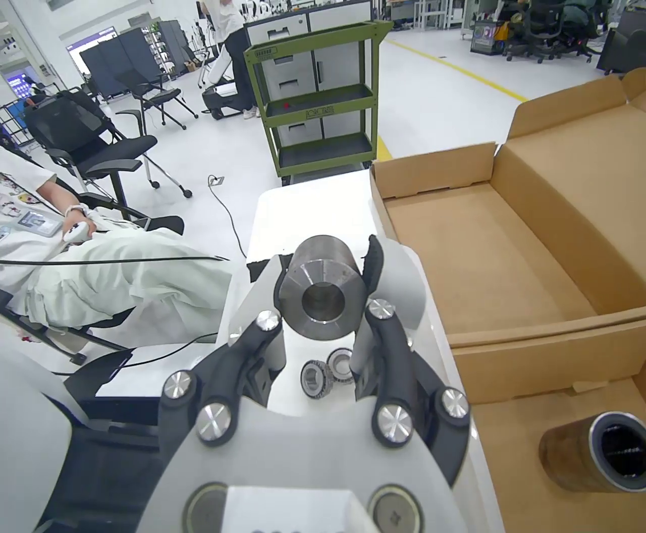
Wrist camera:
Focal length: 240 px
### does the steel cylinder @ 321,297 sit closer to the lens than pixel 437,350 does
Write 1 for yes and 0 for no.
1

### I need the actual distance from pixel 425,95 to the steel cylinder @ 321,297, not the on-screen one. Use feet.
10.1 feet

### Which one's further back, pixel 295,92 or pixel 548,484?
Pixel 295,92

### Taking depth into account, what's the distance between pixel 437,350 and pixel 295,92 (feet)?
5.8 feet

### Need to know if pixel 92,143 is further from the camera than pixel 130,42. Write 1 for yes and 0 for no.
0

